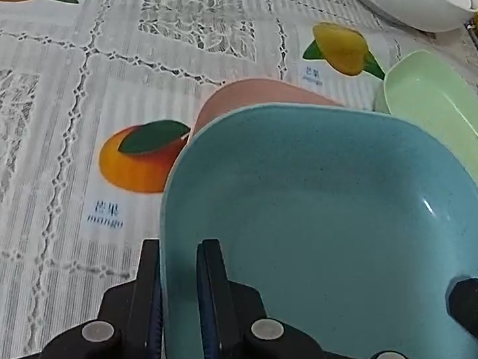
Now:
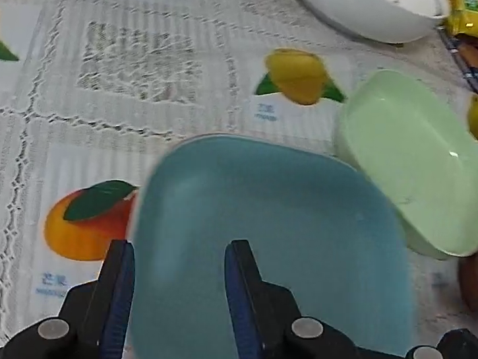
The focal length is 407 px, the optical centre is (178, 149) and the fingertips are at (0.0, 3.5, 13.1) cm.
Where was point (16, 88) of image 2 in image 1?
[76, 24]
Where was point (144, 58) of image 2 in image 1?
[199, 13]
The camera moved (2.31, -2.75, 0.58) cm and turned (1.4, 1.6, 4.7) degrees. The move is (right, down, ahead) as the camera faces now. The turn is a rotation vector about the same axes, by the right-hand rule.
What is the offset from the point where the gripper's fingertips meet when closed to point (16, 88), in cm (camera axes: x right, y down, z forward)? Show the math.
In image 1: (76, 24)
Lens distortion: significant, but it mostly cancels in the depth
Without the rotation = (76, 24) rotated by (-1.4, -1.6, -4.7) degrees = (55, 43)
Disparity in y = 43 - 88 = -45 px
Pixels from centre = 43 - 149 = -106 px
Depth = (focal length * move down - pixels from centre * move ahead) / disparity = (407 * (-2.75) - (-106) * 0.58) / (-45) = (-1119.25 - (-61.48)) / (-45) = -1057.77 / (-45) = 23.5 cm
Right of the camera: about -10.1 cm
Down from the camera: about -3.8 cm
From the fingertips = (right, down, depth) - fingertips = (-10.1, -3.8, 23.5) - (0.0, 3.5, 13.1) = (-10.1, -7.3, 10.4) cm
Between the fingers? no
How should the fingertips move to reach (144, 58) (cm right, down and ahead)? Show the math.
In image 1: (199, 13)
Lens distortion: too large to triangulate
Estimated depth: about 27.3 cm
Right of the camera: about -2.4 cm
Down from the camera: about -6.3 cm
From the fingertips = (right, down, depth) - fingertips = (-2.4, -6.3, 27.3) - (0.0, 3.5, 13.1) = (-2.4, -9.8, 14.2) cm
Between the fingers? no
